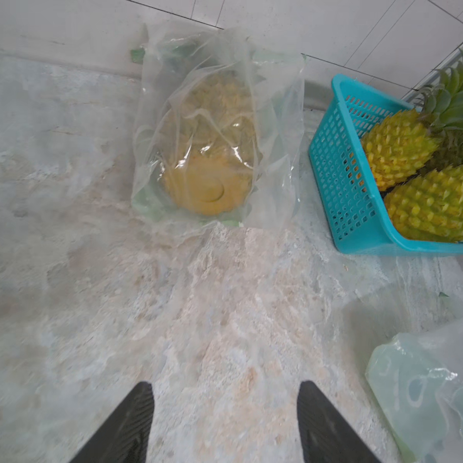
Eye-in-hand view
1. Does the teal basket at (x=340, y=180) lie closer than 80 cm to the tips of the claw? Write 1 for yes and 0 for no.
1
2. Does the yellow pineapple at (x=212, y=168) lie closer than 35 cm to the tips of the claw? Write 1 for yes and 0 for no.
1
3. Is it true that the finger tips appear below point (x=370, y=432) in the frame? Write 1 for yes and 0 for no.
0
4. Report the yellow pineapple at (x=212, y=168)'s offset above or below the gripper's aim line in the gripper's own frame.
up: 4.1 cm
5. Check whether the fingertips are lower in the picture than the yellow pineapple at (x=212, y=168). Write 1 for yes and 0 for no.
1
